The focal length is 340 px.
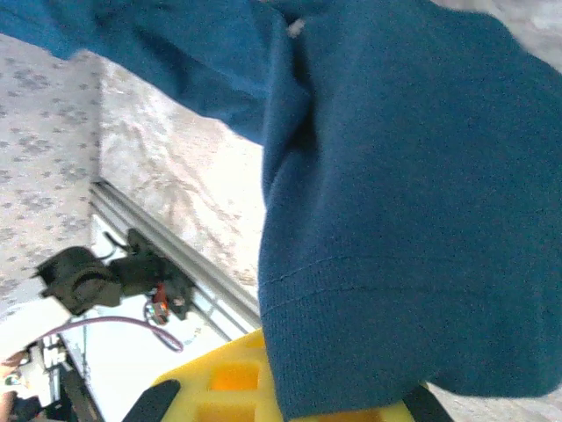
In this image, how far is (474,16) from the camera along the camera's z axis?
0.19m

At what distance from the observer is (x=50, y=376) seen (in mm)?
1183

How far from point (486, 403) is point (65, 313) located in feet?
1.52

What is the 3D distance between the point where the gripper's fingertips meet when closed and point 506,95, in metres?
0.15

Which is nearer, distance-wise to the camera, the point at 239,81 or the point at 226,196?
the point at 239,81

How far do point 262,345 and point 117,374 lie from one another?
833 mm

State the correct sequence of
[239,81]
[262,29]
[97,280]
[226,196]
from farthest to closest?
[97,280] → [226,196] → [239,81] → [262,29]

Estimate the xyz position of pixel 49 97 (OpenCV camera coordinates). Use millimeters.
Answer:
(-428, -210, 624)

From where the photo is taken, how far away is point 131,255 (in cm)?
57.8

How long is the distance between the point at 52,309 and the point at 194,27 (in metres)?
0.37

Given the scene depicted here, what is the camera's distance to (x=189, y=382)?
0.06m

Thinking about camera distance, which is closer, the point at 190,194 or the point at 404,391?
the point at 404,391

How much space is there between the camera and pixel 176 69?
1.117 ft

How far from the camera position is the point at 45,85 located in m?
0.61

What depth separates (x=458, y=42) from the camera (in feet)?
0.57

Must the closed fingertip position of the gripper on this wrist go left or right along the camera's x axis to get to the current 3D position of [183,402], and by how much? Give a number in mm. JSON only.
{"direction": "left", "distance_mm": 18}

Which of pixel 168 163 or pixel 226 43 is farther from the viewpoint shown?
pixel 168 163

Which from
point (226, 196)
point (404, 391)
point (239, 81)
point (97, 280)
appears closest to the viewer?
point (404, 391)

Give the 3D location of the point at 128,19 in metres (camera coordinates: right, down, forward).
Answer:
(-0.144, -0.180, 0.319)

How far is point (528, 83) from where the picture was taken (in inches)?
6.54

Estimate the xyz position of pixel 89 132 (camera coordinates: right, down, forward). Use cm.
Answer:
(-39.4, -16.1, 69.4)

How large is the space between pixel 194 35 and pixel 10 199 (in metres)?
0.55

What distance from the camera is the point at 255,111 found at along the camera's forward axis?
0.33 metres

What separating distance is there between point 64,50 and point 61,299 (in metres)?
0.29

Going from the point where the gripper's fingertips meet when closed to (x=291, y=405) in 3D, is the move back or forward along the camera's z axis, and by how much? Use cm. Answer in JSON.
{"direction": "back", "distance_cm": 3.4}

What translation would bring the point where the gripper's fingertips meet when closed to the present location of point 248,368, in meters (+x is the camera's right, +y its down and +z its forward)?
(-0.008, -0.003, -0.022)

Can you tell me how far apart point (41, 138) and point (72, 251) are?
312mm
